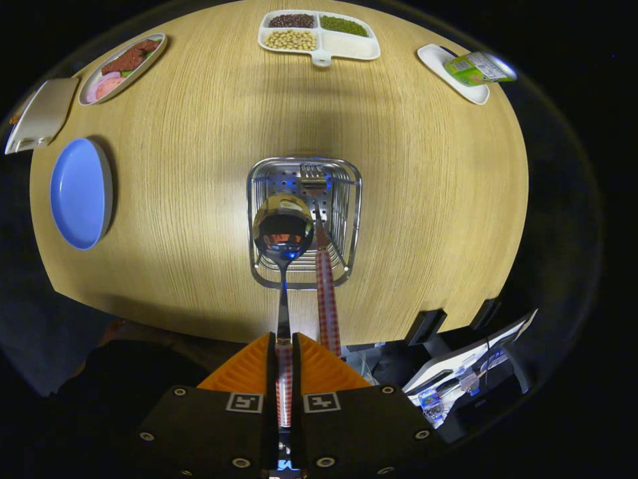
(1) The fork at (324, 279) and the surface at (204, 333): which one is nearer to the camera?
Solution: The fork at (324, 279)
(2) Is the wooden table at (186, 199) out past 100 mm from the camera?
Solution: Yes
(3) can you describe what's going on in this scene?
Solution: a gripper with orange fingers is holding a shiny ladle or big spoon over a metal wire basket on a wooden table. a fork with a red and white checked handle is resting in the basket. around the edges of the table there are a few dishes, some with food in them, and a green packaged item on a white tray.
(4) What's the distance to the surface at (364, 217) from the camera position? Give it in millimeters.
Solution: 238 mm
(5) Please estimate how far the wooden table at (186, 199) lies from the fork at (324, 279). Give it in millimeters.
Solution: 188 mm
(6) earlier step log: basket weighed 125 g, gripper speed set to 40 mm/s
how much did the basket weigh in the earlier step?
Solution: the basket weighed 125 g.
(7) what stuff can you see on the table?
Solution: metal basket, fork, blue plate, divided tray of beans, dish of food, white tray, green package
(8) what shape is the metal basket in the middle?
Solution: it's roughly rectangular with rounded corners.
